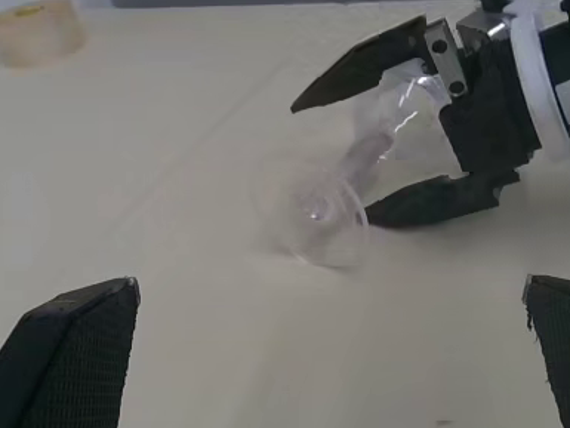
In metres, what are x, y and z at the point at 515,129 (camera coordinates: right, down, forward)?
(0.100, -0.036, 0.254)

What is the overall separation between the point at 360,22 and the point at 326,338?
1.422 ft

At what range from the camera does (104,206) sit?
391 mm

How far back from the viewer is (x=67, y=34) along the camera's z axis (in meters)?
0.681

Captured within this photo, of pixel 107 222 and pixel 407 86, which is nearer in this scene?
pixel 407 86

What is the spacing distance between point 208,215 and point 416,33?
0.166 m

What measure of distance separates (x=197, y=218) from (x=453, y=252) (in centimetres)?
15.4

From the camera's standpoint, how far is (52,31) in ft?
2.207

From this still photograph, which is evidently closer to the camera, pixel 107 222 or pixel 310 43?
pixel 107 222

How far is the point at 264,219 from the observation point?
0.344 m

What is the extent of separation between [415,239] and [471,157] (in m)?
0.060

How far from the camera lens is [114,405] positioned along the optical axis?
8.8 centimetres

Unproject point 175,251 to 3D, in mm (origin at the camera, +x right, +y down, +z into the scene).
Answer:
(-63, 22, 337)

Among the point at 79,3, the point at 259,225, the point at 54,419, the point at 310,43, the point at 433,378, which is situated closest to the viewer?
the point at 54,419

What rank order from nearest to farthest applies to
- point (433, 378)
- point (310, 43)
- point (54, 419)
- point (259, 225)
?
1. point (54, 419)
2. point (433, 378)
3. point (259, 225)
4. point (310, 43)

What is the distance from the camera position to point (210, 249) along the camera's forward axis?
1.090 ft

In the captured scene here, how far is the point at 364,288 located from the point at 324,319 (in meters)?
0.027

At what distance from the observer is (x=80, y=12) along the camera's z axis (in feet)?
2.652

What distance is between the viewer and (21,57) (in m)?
0.679

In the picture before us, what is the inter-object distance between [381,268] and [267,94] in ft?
0.809

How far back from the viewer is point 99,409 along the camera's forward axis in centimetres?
8.1

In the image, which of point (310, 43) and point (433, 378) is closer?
point (433, 378)

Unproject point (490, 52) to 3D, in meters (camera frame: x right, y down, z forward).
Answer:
(0.086, -0.067, 0.247)
